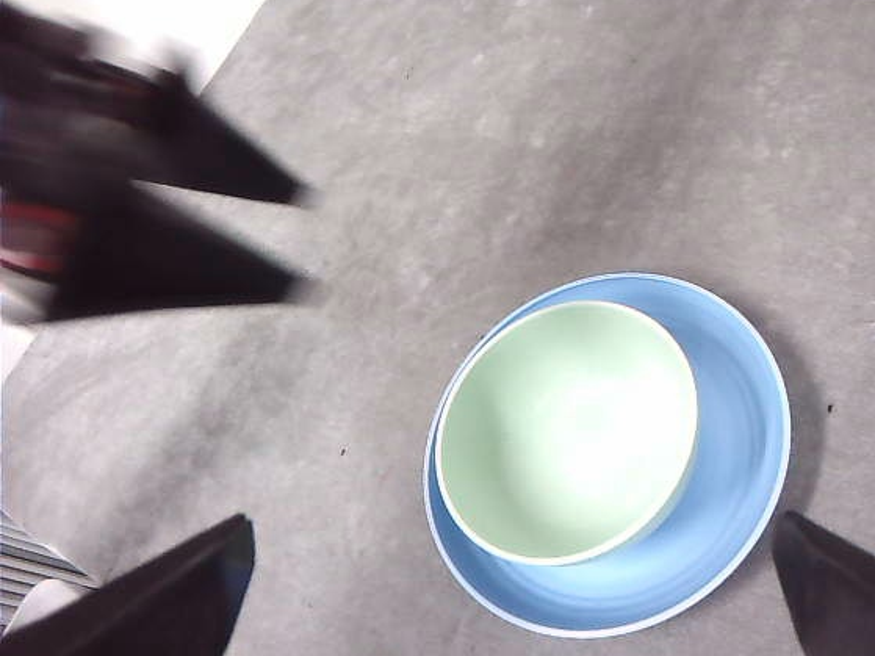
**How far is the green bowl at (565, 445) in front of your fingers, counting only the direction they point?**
Around 25 centimetres forward.

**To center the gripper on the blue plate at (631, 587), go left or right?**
My answer: right.

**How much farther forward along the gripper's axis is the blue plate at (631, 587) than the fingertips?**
17 centimetres from the fingertips.

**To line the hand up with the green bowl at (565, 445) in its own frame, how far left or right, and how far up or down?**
It's 3 centimetres right and 11 centimetres down in the gripper's frame.

